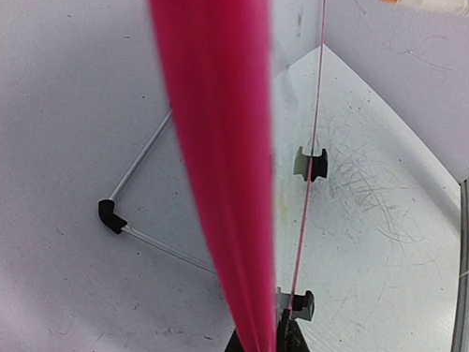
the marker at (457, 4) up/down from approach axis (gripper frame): 10.2 cm up
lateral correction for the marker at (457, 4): Right
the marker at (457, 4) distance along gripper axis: 4.9 cm
